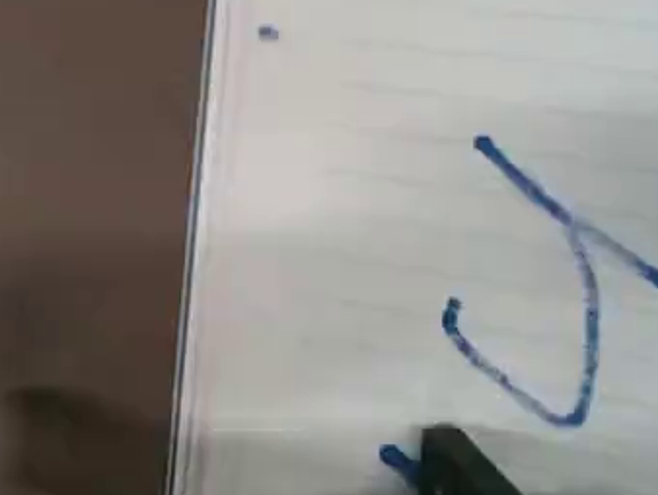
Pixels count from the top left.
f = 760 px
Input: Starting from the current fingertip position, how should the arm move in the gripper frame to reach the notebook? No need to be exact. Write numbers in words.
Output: six centimetres to the right / six centimetres up / one centimetre back
